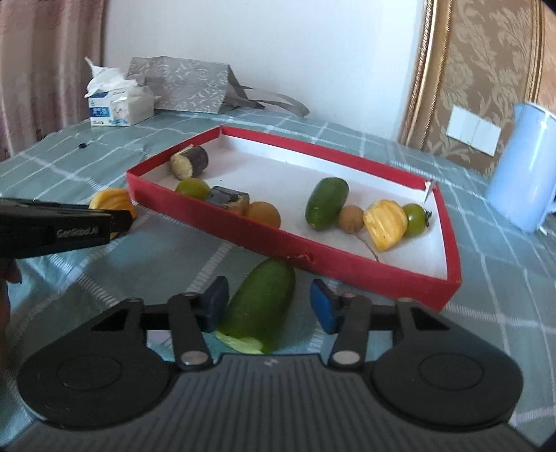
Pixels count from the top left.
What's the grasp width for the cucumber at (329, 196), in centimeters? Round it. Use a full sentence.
The width across the cucumber at (329, 196) works out to 3 centimeters.
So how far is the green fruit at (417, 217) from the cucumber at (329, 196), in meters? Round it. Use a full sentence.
The distance of the green fruit at (417, 217) from the cucumber at (329, 196) is about 0.09 meters.
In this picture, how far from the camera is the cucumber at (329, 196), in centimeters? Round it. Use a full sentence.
From where the picture was taken, the cucumber at (329, 196) is about 24 centimeters away.
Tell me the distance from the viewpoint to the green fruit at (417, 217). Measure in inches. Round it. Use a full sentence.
The camera sees the green fruit at (417, 217) at a depth of 9 inches.
